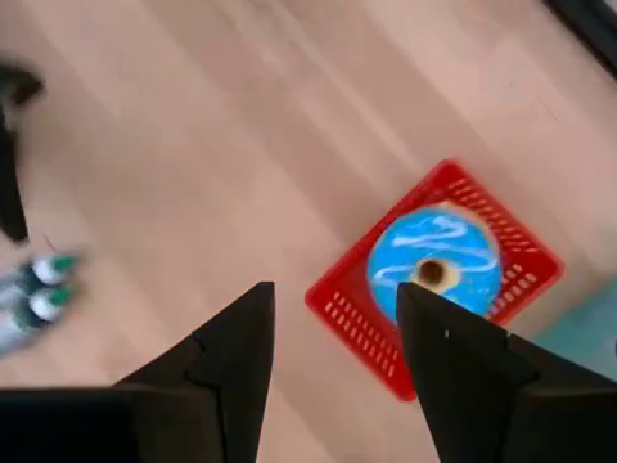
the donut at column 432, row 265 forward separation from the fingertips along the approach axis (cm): 14.9
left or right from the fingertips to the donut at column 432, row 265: right
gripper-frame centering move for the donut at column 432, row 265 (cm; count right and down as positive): (7.4, 6.2)
